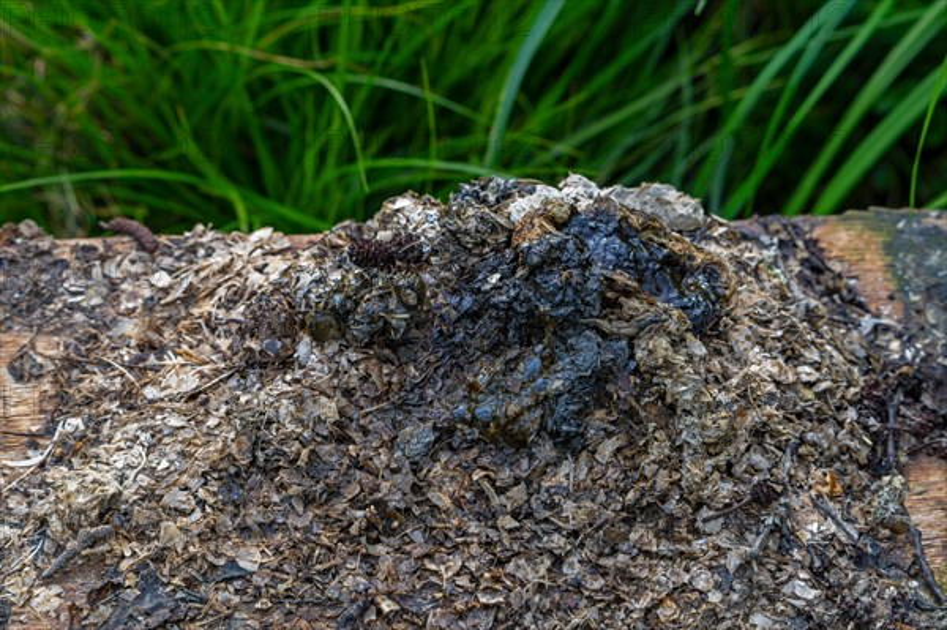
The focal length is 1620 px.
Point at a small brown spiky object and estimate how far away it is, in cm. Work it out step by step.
Position in the image: (387, 251)
Edges: (348, 253), (423, 250)
Span in pixels = √((423 - 348)² + (253 - 250)²) = 75 px
Physical span ≈ 1.8 cm
Depth = focal length × physical span / span in pixels = 1620 × 1.8 / 75 = 38.9 cm
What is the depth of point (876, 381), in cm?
40.5
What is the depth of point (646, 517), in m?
0.363
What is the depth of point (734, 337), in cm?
38.7
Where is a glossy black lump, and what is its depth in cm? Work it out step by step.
Position in the image: (554, 315)
Edges: (453, 397), (681, 242)
Span in pixels = √((681 - 453)² + (397 - 242)²) = 276 px
Physical span ≈ 6.3 cm
Depth = focal length × physical span / span in pixels = 1620 × 6.3 / 276 = 37.0 cm
